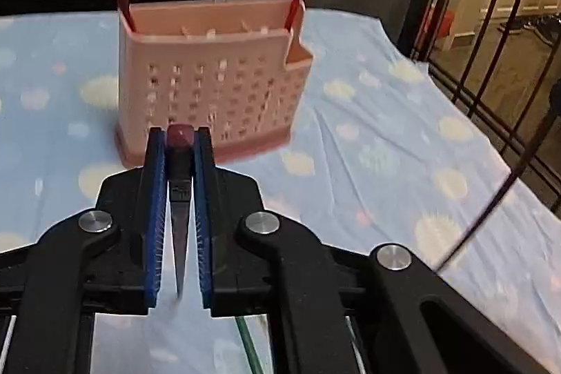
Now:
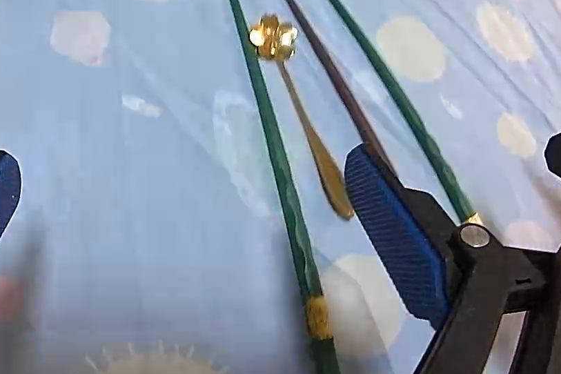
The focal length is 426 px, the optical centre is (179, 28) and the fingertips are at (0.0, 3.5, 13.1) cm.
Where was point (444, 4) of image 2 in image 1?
[388, 230]
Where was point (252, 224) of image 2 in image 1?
out of view
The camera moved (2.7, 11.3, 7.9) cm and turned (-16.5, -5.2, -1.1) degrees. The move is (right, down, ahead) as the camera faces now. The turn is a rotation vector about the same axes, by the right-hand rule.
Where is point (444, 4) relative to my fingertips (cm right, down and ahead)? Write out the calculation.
Same point in image 1: (388, 230)
Lens distortion: too large to triangulate
Estimated depth ≈ 27.6 cm
Right of the camera ≈ 20.0 cm
Down from the camera ≈ -1.8 cm
From the fingertips = (right, down, depth) − fingertips = (20.0, -1.8, 27.6) − (0.0, 3.5, 13.1) = (20.0, -5.3, 14.5) cm
Between the fingers? no
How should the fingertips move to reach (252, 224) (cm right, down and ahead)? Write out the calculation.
Same point in image 1: out of view, so can't triangulate
Estimated depth ≈ 16.3 cm
Right of the camera ≈ 3.1 cm
Down from the camera ≈ 8.2 cm
From the fingertips = (right, down, depth) − fingertips = (3.1, 8.2, 16.3) − (0.0, 3.5, 13.1) = (3.1, 4.7, 3.2) cm
Between the fingers? no
